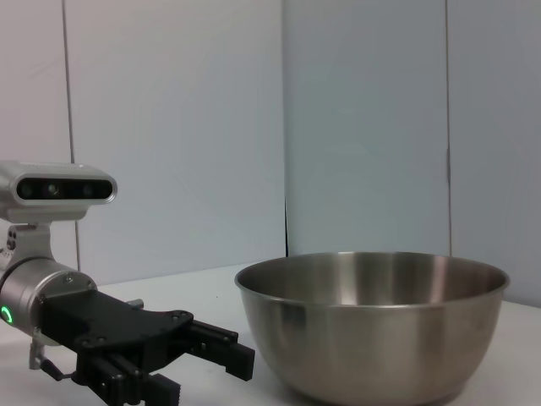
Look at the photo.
### Not the pixel distance, the real one: how far is pixel (449, 110) from pixel (221, 271) in inches? Tell me briefly.
About 18.8 inches, straight-line.

### How far apart are pixel (380, 72) and pixel (422, 273) in real space, point to point in inches? Tell me briefly.
17.4 inches or so.

### which one closer to camera, pixel (37, 106) or pixel (346, 178)? Tell me briefly.
Pixel (37, 106), I think.

### Which sits closer to the camera, pixel (380, 72) or pixel (422, 273), in this frame? Tell me briefly.
It looks like pixel (422, 273) is nearer.

### Can you tell how far pixel (411, 344) is from the camera in inches? Tell me briefly.
It's about 13.3 inches away.

